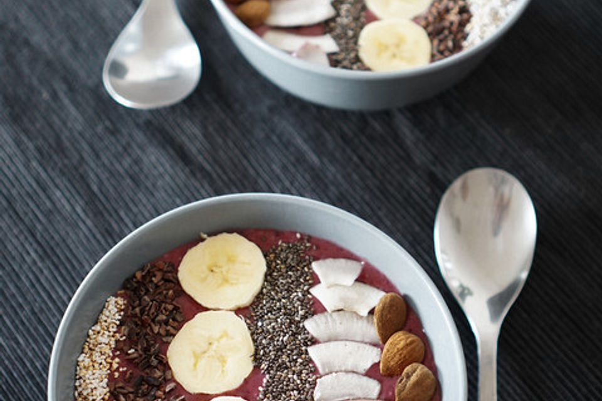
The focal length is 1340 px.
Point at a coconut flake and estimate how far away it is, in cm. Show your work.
Location: (298, 41)
Opposite edges: (262, 37), (338, 46)
Apparent span = sqrt((338 - 262)^2 + (46 - 37)^2) = 77 px
Actual span: about 3.0 cm
Depth = focal length * actual span / apparent span = 1340 * 3.0 / 77 = 52.2 cm
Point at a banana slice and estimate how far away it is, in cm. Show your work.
Location: (222, 271)
Opposite edges: (178, 278), (264, 265)
Apparent span = sqrt((264 - 178)^2 + (278 - 265)^2) = 87 px
Actual span: about 3.1 cm
Depth = focal length * actual span / apparent span = 1340 * 3.1 / 87 = 47.7 cm
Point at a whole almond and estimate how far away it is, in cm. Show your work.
Location: (389, 315)
Opposite edges: (382, 343), (396, 293)
Apparent span = sqrt((396 - 382)^2 + (343 - 293)^2) = 52 px
Actual span: about 1.8 cm
Depth = focal length * actual span / apparent span = 1340 * 1.8 / 52 = 46.4 cm
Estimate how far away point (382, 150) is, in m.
0.507
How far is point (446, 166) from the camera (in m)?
0.505
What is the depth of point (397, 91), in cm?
48.9
